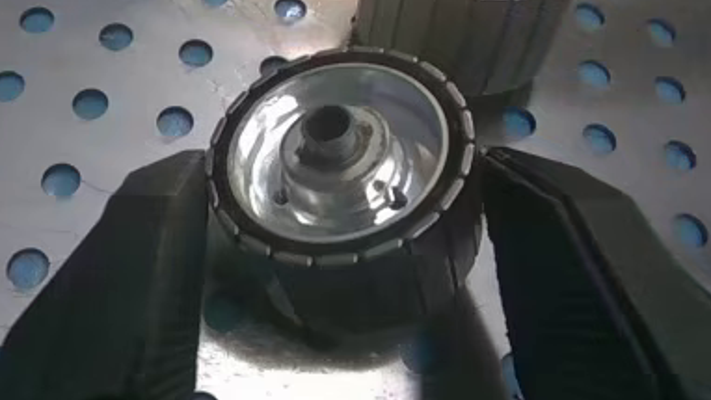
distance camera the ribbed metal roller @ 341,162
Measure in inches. approx. 3.8 inches
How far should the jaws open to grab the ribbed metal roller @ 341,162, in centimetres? approx. 3.5 centimetres
